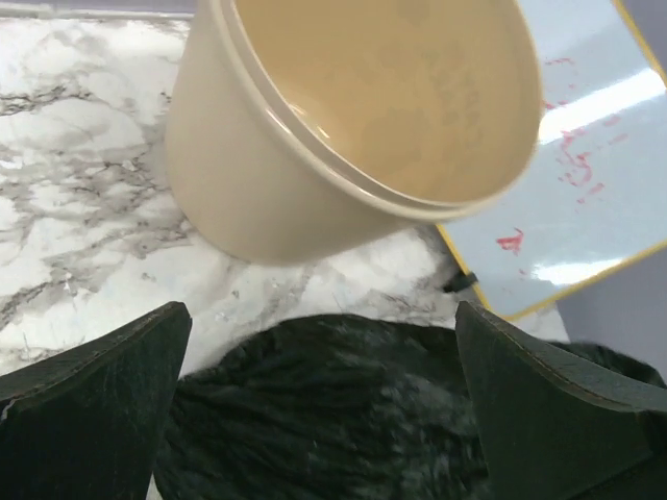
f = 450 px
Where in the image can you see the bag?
(x=314, y=418)
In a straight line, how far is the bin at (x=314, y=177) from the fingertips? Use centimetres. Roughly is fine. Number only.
11
